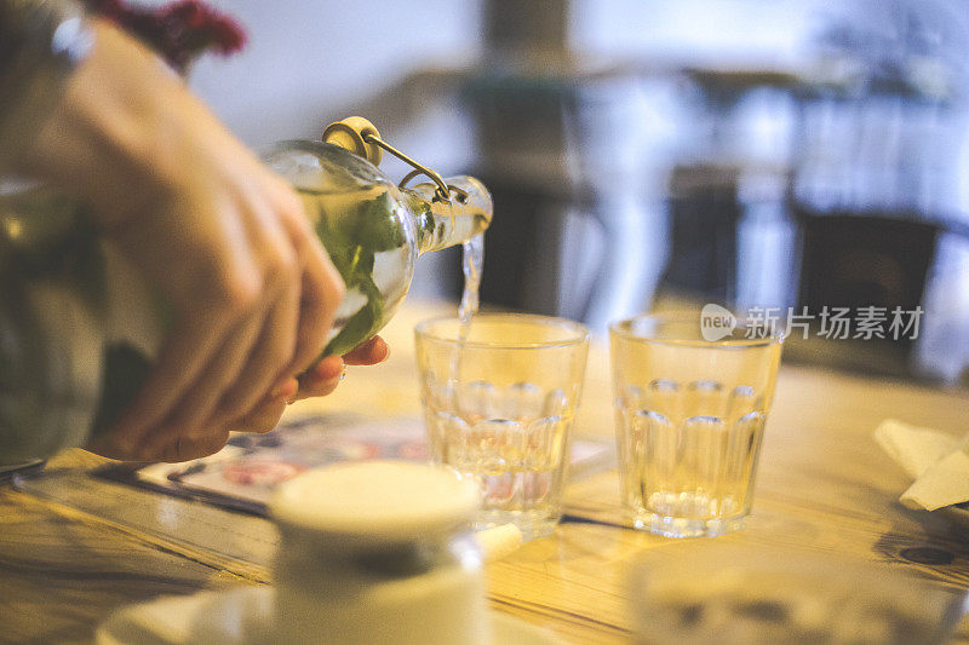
The depth of the white ceramic jar is 431 mm.
In this photo, of the ceramic lid and the clear drinking glass at 505,408, the one closer to the camera is the ceramic lid.
The metal wire clasp lies at roughly 638 mm from the camera.
The distance between the lens and pixel 149,329 is 480 mm.
Relative to the camera, pixel 300,161 sits at a depth of 577 mm.
